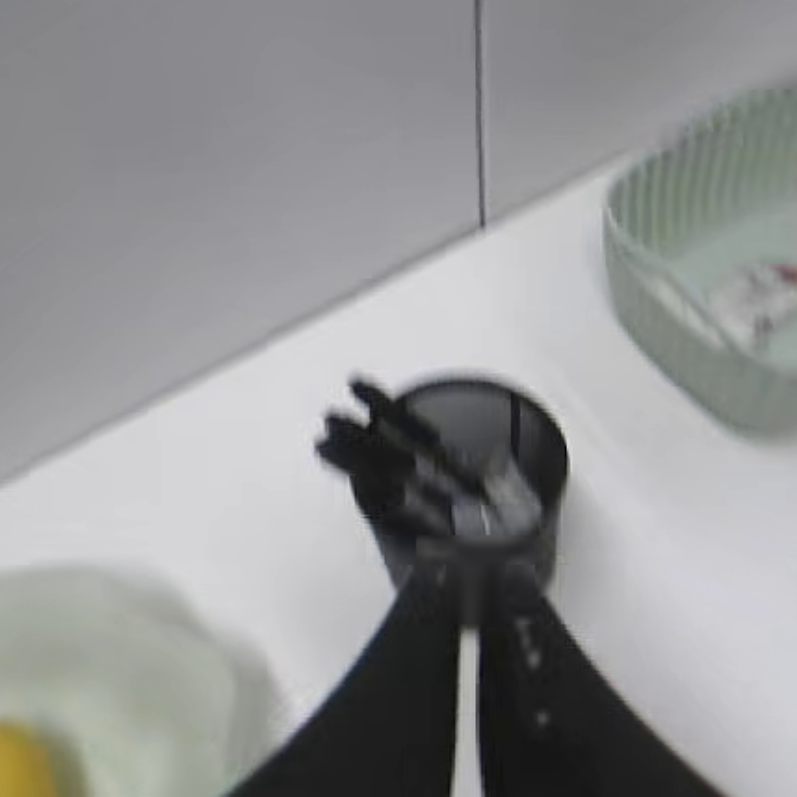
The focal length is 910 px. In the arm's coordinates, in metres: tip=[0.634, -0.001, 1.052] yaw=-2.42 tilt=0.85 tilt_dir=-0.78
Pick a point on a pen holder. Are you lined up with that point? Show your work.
Pen holder: pixel (489, 420)
Spot straight below the gripper: (501, 795)
Error right in the picture: about -0.001 m
Error up in the picture: about 0.132 m
Picture right, in the arm's axes = (cos(yaw), sin(yaw)) = (cos(-2.42), sin(-2.42)) = (-0.751, -0.661)
Picture up, in the arm's axes = (-sin(yaw), cos(yaw)) = (0.661, -0.751)
Move = error right * picture right + error up * picture up = -0.001 * (-0.751, -0.661) + 0.132 * (0.661, -0.751) = (0.088, -0.098) m
Goal = tip + move = (0.634, -0.001) + (0.088, -0.098) = (0.722, -0.099) m
Length of the move = sqrt(0.088^2 + (-0.098)^2) = 0.132 m
Lined up (within 0.02 m)? 0.132 >= 0.02, so no
